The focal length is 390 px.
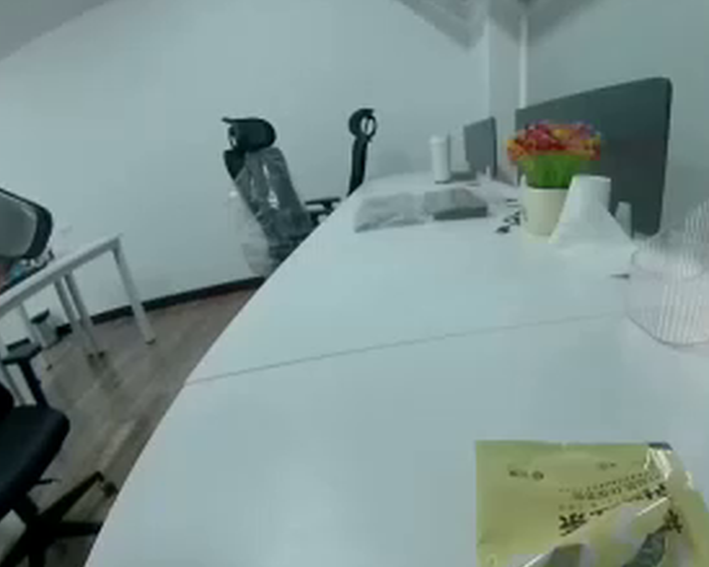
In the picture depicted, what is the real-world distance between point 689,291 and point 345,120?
10.038ft

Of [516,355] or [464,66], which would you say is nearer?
[516,355]

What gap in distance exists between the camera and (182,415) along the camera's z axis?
0.322 m

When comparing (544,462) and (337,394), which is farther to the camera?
(337,394)

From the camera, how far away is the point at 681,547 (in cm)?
7.3

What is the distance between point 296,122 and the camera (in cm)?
307.7

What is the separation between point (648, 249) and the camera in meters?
0.288

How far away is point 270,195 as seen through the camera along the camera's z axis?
195.1 centimetres

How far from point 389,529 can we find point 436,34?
10.769ft

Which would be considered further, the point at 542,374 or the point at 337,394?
the point at 337,394

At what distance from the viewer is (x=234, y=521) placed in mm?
199

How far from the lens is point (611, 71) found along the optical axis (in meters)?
1.094

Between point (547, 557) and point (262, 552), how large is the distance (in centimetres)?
14.2

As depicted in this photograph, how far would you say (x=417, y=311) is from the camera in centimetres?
39.8

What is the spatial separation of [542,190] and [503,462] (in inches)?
23.48

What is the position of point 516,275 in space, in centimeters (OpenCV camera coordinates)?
(18.7, -1.5, 45.1)

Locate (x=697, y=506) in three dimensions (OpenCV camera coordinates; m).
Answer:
(0.109, 0.072, 0.081)
